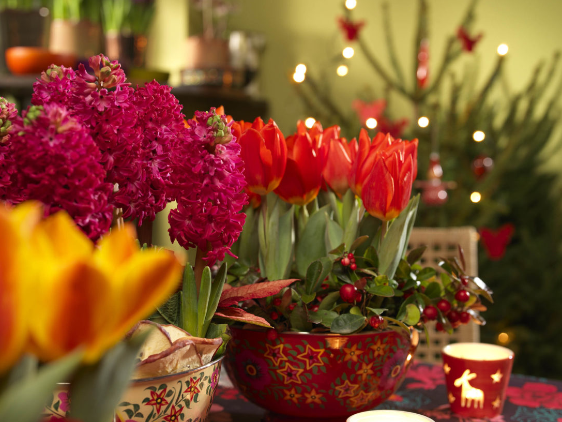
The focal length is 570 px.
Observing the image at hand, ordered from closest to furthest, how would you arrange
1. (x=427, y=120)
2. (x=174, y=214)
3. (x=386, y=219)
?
(x=174, y=214)
(x=386, y=219)
(x=427, y=120)

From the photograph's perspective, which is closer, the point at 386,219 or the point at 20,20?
the point at 386,219

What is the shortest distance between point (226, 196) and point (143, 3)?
2252mm

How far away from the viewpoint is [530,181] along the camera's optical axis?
2130 mm

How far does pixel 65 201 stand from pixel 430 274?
39 centimetres

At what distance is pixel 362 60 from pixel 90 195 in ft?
7.78

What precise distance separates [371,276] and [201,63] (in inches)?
75.9

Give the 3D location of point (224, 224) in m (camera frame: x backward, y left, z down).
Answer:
(-0.41, 0.04, 0.01)

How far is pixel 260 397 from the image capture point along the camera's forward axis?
55 centimetres

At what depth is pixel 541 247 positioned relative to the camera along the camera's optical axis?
2.09 metres

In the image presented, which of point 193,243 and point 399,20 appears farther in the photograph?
point 399,20

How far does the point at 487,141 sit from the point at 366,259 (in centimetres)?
174

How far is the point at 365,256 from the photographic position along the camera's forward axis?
55 centimetres

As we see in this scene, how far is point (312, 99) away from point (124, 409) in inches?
94.2

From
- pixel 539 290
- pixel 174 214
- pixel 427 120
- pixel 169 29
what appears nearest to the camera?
pixel 174 214

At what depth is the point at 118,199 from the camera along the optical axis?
43cm

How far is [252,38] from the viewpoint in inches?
105

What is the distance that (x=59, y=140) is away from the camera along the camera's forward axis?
322mm

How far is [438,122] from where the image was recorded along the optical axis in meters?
2.17

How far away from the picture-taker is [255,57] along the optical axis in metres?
2.65

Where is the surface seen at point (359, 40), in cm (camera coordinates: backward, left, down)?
(-199, -27, -60)

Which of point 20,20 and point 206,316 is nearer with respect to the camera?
point 206,316

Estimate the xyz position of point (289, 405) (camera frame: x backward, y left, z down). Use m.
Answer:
(-0.53, -0.01, 0.18)
